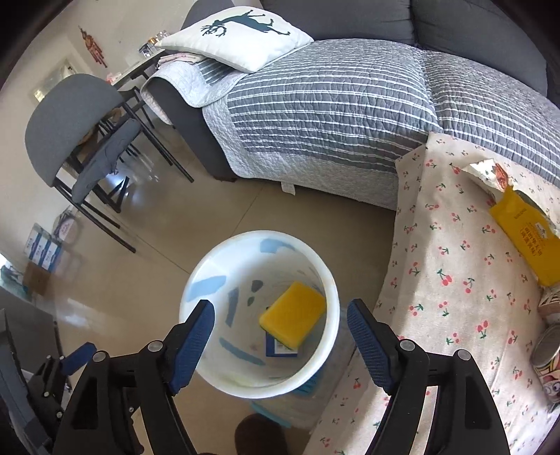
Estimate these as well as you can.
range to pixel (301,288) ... 32.1 cm
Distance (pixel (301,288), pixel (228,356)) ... 14.8 cm
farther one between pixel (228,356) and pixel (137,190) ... pixel (137,190)
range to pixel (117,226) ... 102.3 cm
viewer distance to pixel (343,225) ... 56.2 cm
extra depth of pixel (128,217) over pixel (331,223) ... 46.0 cm
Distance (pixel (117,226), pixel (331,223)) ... 121.4 cm
